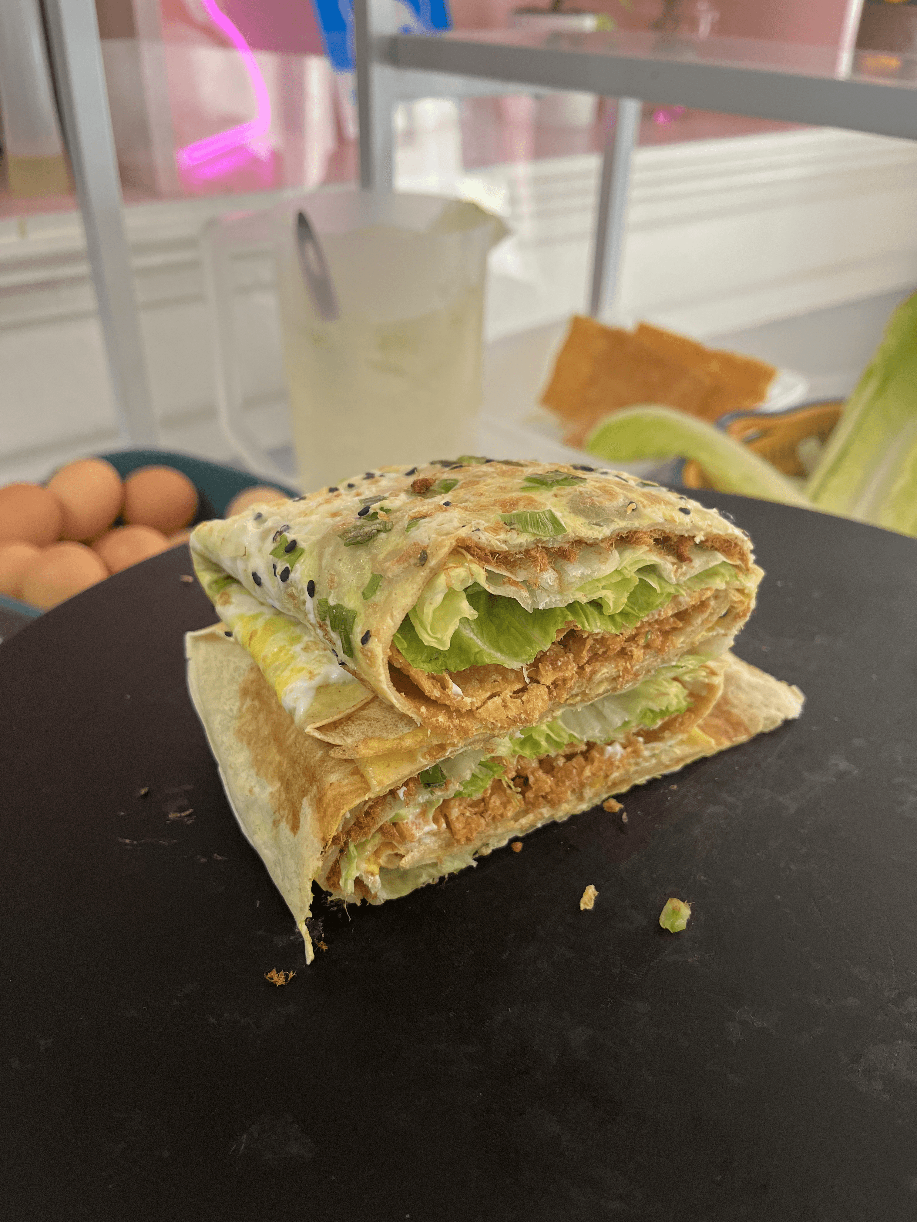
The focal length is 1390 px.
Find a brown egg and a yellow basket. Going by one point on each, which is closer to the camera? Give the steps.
Brown egg: pixel (61, 575), depth ≈ 77.9 cm
Yellow basket: pixel (773, 436), depth ≈ 98.0 cm
Depths: 77.9 < 98.0
Closer to the camera: brown egg
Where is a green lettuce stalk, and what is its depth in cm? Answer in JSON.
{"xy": [691, 445], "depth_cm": 92.2}
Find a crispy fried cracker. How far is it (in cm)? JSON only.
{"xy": [636, 384], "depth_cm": 109.8}
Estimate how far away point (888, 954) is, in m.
0.539
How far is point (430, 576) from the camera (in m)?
0.529
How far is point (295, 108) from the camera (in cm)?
110.7
